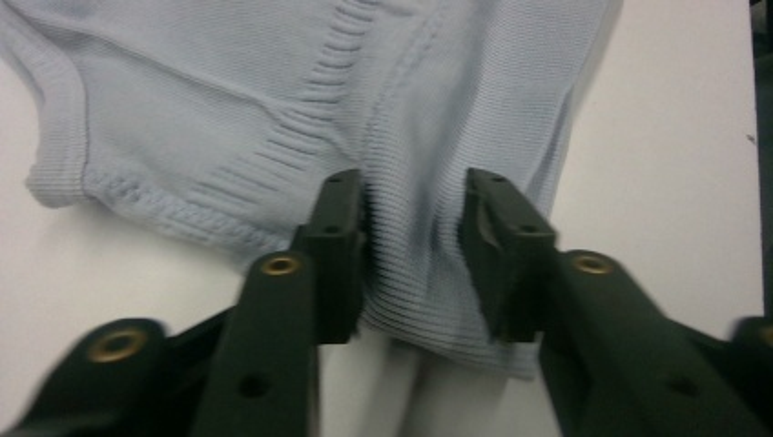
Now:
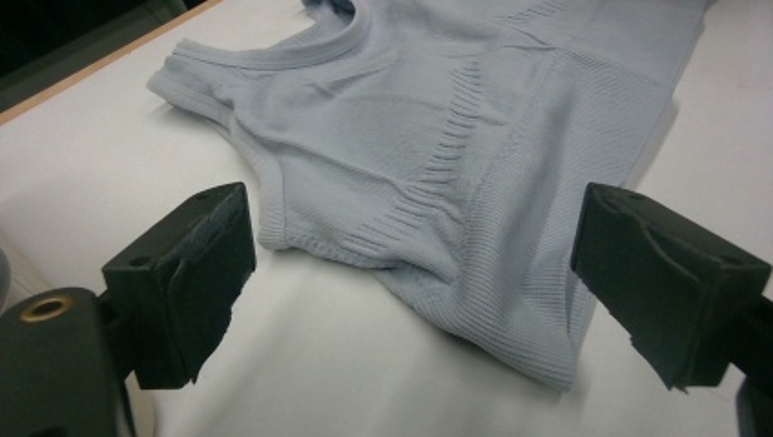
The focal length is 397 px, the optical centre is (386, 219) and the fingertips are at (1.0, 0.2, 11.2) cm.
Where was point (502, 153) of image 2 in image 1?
[410, 57]
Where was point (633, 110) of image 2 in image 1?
out of view
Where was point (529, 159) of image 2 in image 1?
[446, 66]
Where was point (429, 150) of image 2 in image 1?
[312, 53]
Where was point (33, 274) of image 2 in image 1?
out of view
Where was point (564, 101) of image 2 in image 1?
out of view
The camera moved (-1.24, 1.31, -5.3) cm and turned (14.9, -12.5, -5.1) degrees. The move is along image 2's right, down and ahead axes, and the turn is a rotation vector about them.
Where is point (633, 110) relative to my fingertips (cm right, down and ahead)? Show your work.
Same point in image 1: out of view, so can't triangulate
Depth ≈ 20.2 cm
Right of the camera = (x − centre x) × depth ÷ focal length = (633 − 386) × 20.2 ÷ 397 = 12.6 cm
Down from the camera = (y − centre y) × depth ÷ focal length = (110 − 219) × 20.2 ÷ 397 = -5.5 cm
Offset = (right, down, depth) − fingertips = (12.6, -5.5, 20.2) − (1.0, 0.2, 11.2) = (11.6, -5.7, 9.0) cm
Is that point where the fingertips would close? no
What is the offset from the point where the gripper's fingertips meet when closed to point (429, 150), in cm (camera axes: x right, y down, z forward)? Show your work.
Same point in image 1: (312, 53)
Lens distortion: small
Without the rotation = (312, 53) rotated by (-14.9, 12.5, 5.1) degrees = (411, 165)
Shift in x = 411 − 429 = -18 px
Pixels from centre = 411 − 386 = 25 px
Depth = (focal length × move right − pixels from centre × move ahead) ÷ shift = (397 × (-1.24) − 25 × (-5.3)) ÷ (-18) = (-492.28 − (-132.5)) ÷ (-18) = -359.78 ÷ (-18) = 20.0 cm
Right of the camera = (x − centre x) × depth ÷ focal length = (429 − 386) × 20.0 ÷ 397 = 2.2 cm
Down from the camera = (y − centre y) × depth ÷ focal length = (150 − 219) × 20.0 ÷ 397 = -3.5 cm
Offset = (right, down, depth) − fingertips = (2.2, -3.5, 20.0) − (1.0, 0.2, 11.2) = (1.2, -3.7, 8.8) cm
Is that point where the fingertips would close? no
